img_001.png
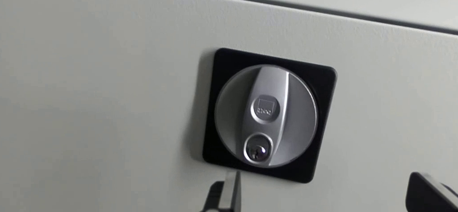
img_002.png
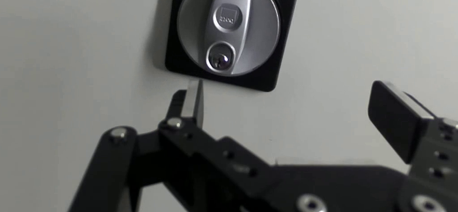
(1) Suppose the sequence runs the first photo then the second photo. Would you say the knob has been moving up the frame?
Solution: yes
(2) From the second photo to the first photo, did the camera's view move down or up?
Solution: up
